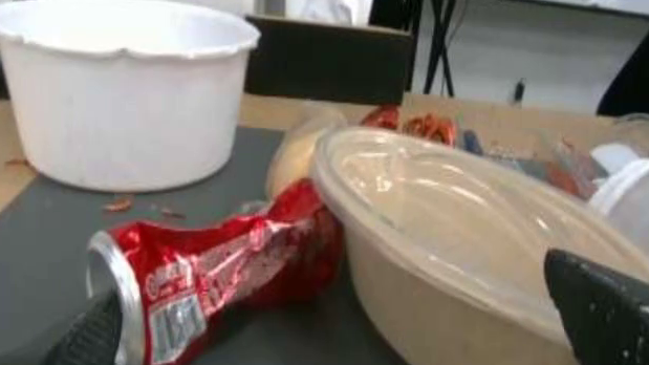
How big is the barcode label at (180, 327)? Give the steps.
True size ≈ 2.7 cm
Edge pixels: (151, 338), (204, 319)
Size in pixels = √((204 − 151)² + (338 − 319)²) = 56 px
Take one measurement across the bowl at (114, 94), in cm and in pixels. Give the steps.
True size ≈ 18.0 cm
Edge pixels: (10, 90), (239, 99)
Size in pixels = √((239 − 10)² + (99 − 90)²) = 229 px
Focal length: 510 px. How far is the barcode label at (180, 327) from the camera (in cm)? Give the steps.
Depth = focal length × true size / size in pixels = 510 × 2.7 / 56 = 24.6 cm
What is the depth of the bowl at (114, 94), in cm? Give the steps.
Depth = focal length × true size / size in pixels = 510 × 18.0 / 229 = 40.1 cm
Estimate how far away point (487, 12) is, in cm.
261.8
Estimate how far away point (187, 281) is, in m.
0.247
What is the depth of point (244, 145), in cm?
53.0
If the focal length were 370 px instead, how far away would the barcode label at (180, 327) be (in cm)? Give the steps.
Depth = focal length × true size / size in pixels = 370 × 2.7 / 56 = 17.8 cm
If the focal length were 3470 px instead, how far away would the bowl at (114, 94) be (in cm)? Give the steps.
Depth = focal length × true size / size in pixels = 3470 × 18.0 / 229 = 272.8 cm
